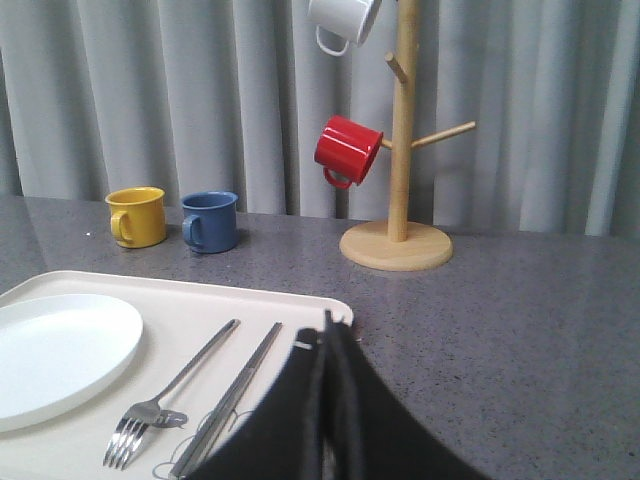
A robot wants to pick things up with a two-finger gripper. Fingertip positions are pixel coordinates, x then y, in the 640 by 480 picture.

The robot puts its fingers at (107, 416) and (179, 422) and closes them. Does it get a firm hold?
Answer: Yes

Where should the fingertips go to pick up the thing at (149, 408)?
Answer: [[121, 412], [169, 425]]

